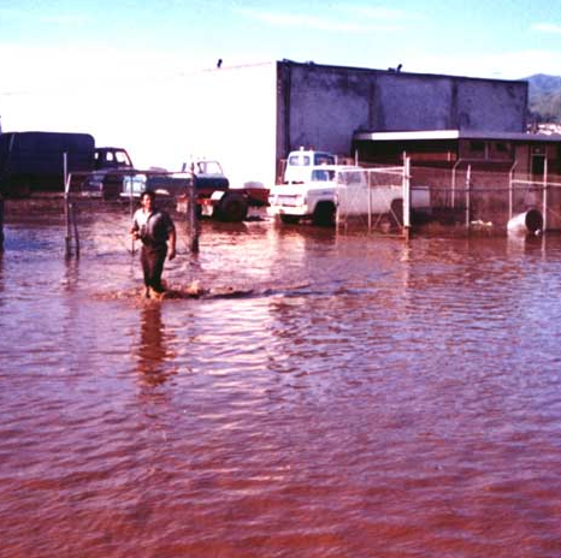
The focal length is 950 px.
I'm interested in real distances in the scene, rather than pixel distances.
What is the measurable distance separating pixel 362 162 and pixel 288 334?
90.6 feet

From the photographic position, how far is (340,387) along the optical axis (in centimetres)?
851

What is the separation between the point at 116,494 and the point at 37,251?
14.6 metres

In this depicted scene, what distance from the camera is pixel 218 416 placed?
756cm

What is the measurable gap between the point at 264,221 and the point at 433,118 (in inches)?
613

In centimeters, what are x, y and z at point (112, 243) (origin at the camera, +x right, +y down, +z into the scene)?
(-380, -81, 2162)

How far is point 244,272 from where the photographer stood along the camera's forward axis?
1672 centimetres

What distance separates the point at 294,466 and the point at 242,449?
0.50m

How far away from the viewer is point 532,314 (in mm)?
12428

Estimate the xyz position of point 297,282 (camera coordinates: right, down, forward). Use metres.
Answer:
(0.28, 0.05, 15.46)

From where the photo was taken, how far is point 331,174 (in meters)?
27.3

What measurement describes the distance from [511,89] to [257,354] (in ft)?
124

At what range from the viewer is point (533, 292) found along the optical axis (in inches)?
567

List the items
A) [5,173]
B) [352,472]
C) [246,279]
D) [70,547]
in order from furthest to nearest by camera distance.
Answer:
[5,173] > [246,279] > [352,472] > [70,547]

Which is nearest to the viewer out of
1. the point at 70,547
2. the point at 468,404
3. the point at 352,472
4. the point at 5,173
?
the point at 70,547

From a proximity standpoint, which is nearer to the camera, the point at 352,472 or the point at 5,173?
the point at 352,472

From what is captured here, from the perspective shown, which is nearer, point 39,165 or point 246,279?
point 246,279

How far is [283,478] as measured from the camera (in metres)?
6.19

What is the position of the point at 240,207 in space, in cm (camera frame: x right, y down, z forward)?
(-122, -217, 2889)

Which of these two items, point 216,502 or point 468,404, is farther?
point 468,404

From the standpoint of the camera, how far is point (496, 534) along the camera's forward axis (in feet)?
17.5

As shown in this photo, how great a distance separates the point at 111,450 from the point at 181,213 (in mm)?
19854

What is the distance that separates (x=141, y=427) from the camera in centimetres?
725
